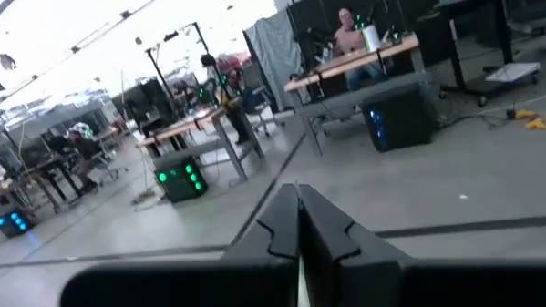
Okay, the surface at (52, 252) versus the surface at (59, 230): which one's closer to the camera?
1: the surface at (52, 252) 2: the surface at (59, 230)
1
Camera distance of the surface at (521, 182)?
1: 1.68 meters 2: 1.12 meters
1
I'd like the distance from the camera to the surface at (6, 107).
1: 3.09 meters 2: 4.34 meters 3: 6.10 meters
2
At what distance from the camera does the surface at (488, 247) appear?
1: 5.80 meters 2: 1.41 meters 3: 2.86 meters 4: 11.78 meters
2
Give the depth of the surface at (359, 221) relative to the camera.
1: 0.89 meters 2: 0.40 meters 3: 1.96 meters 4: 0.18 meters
3
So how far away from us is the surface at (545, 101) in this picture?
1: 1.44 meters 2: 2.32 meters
2
